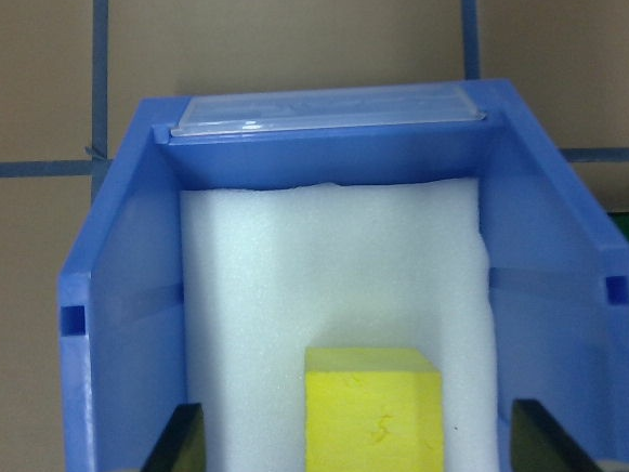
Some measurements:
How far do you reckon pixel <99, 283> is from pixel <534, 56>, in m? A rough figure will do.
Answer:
0.29 metres or so.
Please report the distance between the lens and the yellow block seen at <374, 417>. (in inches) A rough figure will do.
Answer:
8 inches.
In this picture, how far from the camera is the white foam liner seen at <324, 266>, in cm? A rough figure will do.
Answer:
About 28 centimetres.
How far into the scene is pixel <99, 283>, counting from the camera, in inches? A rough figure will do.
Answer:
I'd estimate 7 inches.
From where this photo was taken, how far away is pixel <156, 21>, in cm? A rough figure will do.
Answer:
That's 32 centimetres.
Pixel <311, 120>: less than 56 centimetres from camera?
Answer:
Yes.
